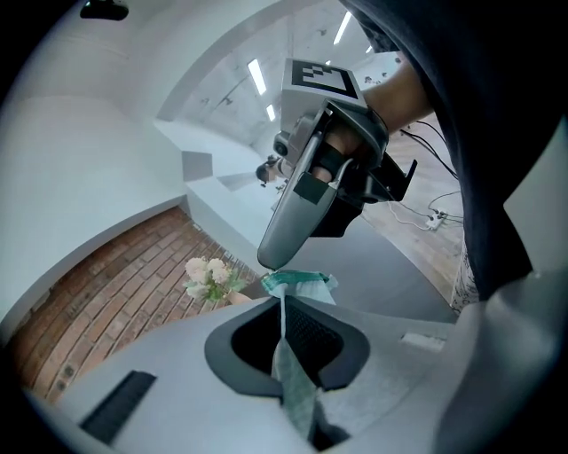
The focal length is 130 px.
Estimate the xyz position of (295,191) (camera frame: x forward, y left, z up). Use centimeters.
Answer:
(8.6, -0.9, 2.5)

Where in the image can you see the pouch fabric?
(302, 286)

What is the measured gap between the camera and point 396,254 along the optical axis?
0.773ft

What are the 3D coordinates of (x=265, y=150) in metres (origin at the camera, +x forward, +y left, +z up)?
(4.159, 0.579, 2.691)

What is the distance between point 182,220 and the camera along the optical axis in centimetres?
80.8

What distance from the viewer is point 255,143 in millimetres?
4075

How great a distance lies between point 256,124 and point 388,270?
4.923 metres

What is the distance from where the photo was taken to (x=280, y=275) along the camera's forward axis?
118 mm

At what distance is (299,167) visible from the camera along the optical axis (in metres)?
0.087

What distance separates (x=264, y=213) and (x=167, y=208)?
146.1 cm

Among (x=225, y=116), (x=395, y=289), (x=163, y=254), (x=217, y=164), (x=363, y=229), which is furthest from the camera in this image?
(x=225, y=116)

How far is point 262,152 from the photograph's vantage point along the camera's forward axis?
166.36 inches

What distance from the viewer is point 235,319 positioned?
0.065m

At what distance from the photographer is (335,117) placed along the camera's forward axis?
0.079 metres

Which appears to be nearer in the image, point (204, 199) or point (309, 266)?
point (309, 266)

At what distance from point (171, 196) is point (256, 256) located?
0.714 metres

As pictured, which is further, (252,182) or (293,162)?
(252,182)

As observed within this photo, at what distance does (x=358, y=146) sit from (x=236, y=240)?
955 mm
